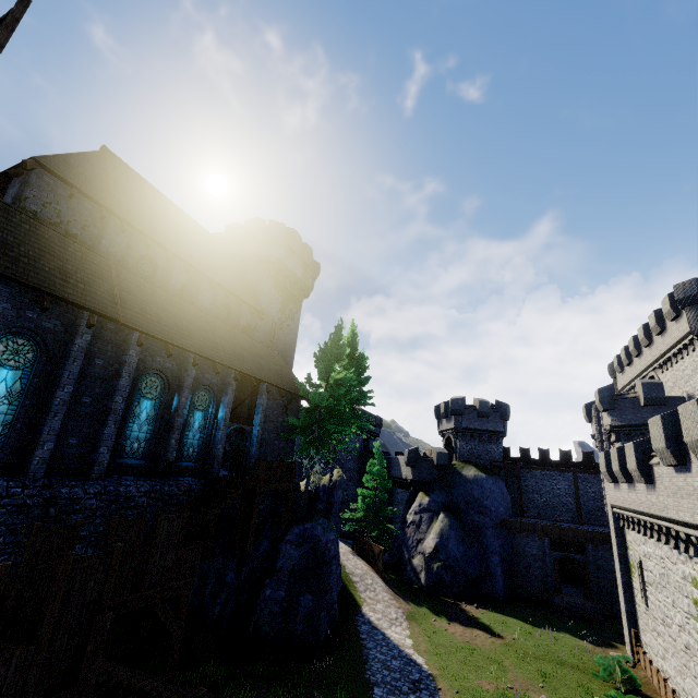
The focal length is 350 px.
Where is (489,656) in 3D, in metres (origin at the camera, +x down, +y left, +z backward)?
(17.03, -7.77, -19.36)

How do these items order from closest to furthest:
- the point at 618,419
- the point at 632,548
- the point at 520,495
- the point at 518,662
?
the point at 518,662, the point at 632,548, the point at 618,419, the point at 520,495

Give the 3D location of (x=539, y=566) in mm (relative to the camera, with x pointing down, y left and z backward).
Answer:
(18313, -16019, -29375)

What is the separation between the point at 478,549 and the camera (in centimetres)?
3017

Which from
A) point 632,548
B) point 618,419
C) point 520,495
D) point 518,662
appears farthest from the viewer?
point 520,495

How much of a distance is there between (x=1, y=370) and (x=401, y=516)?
122 ft

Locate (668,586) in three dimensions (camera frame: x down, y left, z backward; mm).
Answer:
(10864, -14611, -15984)

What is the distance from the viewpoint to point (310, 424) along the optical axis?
23.6 meters

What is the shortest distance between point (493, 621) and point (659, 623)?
9796mm

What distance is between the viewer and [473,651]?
19688 millimetres

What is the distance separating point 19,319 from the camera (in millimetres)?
11484

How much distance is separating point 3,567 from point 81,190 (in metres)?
16.0

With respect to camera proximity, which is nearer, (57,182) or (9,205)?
(9,205)

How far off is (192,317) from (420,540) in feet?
91.8

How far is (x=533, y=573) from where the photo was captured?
96.4 feet

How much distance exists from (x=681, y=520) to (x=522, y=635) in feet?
47.9

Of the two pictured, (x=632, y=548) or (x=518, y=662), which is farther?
(x=632, y=548)

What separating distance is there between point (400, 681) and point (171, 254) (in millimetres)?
24803

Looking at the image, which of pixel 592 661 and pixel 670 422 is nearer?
pixel 670 422

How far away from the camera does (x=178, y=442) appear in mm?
16750

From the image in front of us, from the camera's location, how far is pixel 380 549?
2886 centimetres

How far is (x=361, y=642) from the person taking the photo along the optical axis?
19.5 metres

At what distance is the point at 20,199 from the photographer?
1450 centimetres
